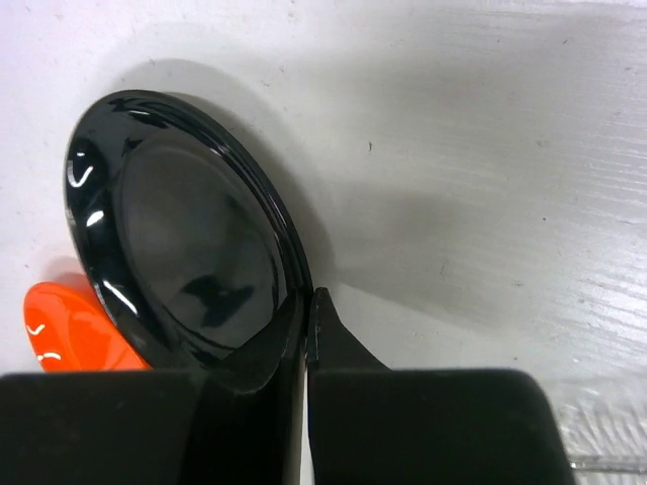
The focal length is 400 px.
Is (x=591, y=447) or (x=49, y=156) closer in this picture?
(x=591, y=447)

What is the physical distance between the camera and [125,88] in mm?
175

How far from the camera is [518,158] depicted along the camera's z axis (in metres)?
0.112

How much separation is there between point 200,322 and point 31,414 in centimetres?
17.4

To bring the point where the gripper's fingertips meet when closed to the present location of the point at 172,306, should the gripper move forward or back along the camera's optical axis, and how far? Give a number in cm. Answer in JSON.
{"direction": "forward", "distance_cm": 5.6}

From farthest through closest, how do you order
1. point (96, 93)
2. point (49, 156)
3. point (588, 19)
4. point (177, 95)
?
1. point (49, 156)
2. point (96, 93)
3. point (177, 95)
4. point (588, 19)

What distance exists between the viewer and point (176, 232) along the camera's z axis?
0.183 metres

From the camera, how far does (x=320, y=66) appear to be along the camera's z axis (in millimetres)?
129

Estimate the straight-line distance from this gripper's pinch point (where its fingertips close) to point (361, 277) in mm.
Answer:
21

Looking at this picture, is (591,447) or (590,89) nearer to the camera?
(590,89)

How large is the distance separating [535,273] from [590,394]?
0.150 ft

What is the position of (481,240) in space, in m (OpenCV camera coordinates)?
(0.049, -0.001, 0.126)

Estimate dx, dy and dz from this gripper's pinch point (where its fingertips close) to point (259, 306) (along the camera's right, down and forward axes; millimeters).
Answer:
(-23, 7, 24)

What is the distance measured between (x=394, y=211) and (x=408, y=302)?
0.035 meters

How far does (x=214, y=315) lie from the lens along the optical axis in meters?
0.191

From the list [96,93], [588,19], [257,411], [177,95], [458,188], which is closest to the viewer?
[257,411]

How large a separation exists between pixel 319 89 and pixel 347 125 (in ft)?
0.049

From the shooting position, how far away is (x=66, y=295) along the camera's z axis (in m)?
0.252

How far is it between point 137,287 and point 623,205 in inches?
8.31

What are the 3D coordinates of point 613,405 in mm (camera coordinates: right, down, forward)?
(92, 51, 126)

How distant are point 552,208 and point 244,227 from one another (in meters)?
0.108

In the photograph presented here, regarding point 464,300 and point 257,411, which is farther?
point 464,300

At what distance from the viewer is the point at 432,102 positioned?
11.7 centimetres

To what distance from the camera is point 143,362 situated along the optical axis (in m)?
0.226

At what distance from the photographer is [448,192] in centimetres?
12.5

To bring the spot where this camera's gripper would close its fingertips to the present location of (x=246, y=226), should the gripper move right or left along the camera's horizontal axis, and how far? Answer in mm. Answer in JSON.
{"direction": "left", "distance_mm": 26}

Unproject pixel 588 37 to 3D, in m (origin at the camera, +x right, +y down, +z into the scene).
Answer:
(0.063, -0.050, 0.094)
